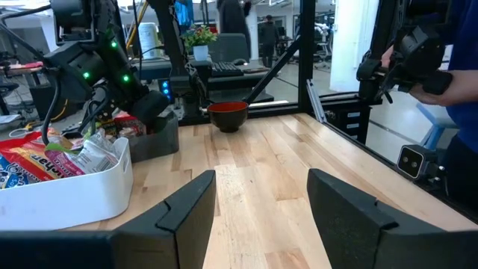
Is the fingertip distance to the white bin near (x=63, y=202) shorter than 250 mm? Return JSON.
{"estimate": false}
